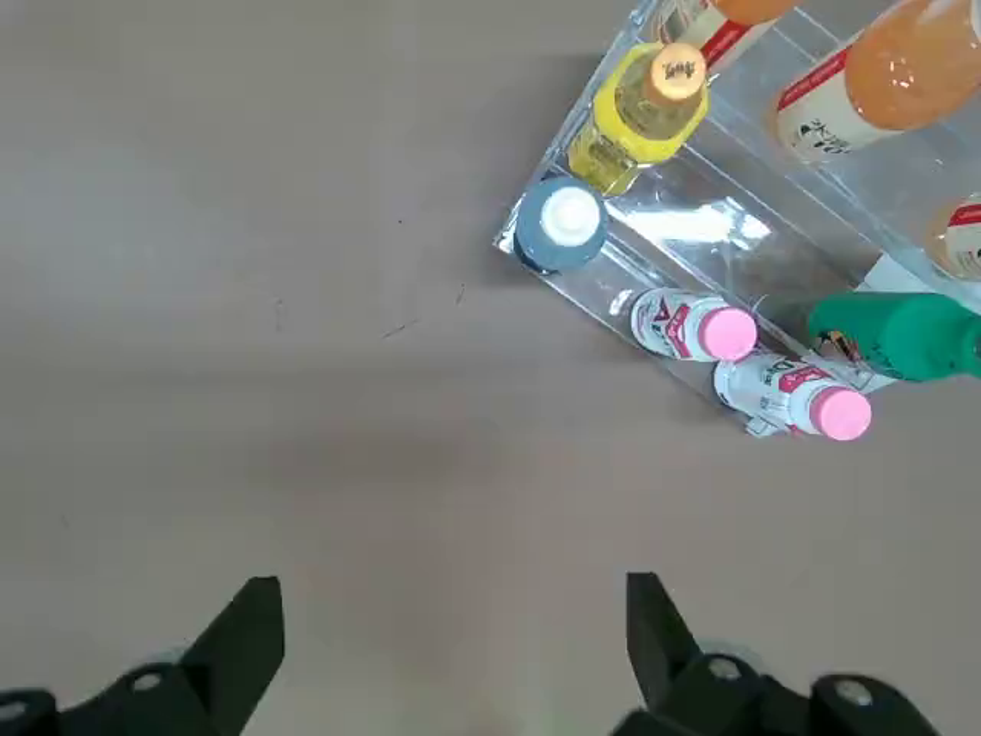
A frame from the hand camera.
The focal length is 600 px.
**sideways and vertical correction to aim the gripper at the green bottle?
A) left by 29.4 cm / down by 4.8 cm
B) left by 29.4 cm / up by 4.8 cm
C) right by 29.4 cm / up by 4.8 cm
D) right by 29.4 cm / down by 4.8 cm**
C

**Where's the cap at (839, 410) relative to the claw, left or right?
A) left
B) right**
B

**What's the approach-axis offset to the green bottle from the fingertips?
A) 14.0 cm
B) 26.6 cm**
B

